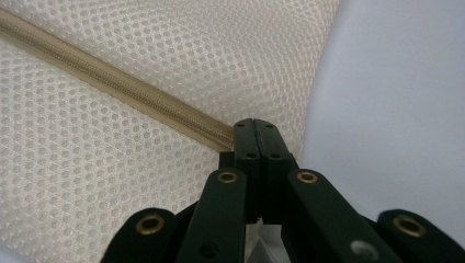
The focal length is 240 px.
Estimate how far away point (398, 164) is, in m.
0.12
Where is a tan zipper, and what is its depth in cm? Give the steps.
Pixel: (118, 84)
Endpoints: (108, 92), (120, 70)
Size in the image = √((120 − 108)² + (92 − 70)²) = 25 px
Physical size ≈ 1.1 cm
Distance = focal length × physical size / size in the image = 240 × 1.1 / 25 = 10.6 cm
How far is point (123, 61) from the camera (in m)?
0.10
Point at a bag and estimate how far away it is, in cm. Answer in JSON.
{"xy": [134, 77], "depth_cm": 10.0}
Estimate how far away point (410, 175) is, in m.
0.11
